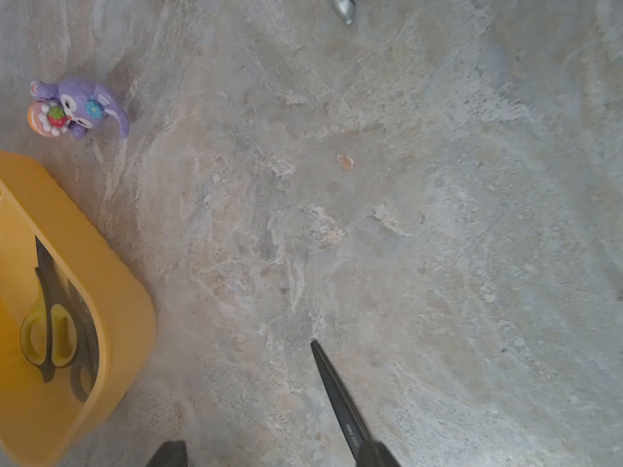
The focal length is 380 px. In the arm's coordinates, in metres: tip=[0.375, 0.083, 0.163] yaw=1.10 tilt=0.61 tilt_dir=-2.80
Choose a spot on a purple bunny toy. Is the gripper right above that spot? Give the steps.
Purple bunny toy: pixel (87, 100)
Going straight down, the gripper lands at: (384, 317)
Gap right in the image: about -0.213 m
Gap up in the image: about 0.138 m
Image right, in the arm's axes = (cos(yaw), sin(yaw)) = (cos(1.10), sin(1.10)) = (0.454, 0.891)
Image up, in the arm's axes = (-sin(yaw), cos(yaw)) = (-0.891, 0.454)
Move = gap right * image right + gap up * image up = -0.213 * (0.454, 0.891) + 0.138 * (-0.891, 0.454) = (-0.220, -0.127) m
Goal = tip + move = (0.375, 0.083) + (-0.220, -0.127) = (0.155, -0.044) m
Length of the move = sqrt((-0.220)^2 + (-0.127)^2) = 0.254 m
Lined up (within 0.02 m)? 0.254 >= 0.02, so no
